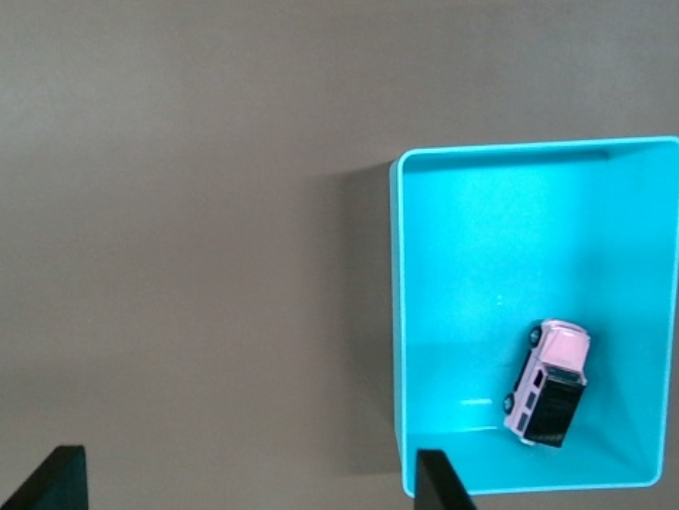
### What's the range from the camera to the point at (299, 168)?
53.5 centimetres.

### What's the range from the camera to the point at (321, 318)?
56.9 centimetres.

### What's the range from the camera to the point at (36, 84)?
49.9 centimetres.

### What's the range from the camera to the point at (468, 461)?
54.2 centimetres.

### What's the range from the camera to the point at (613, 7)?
52.9 centimetres.

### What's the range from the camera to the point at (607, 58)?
53.8 centimetres.

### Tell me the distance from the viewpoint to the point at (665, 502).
63.5 centimetres.

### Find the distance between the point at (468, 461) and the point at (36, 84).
54.2 centimetres.

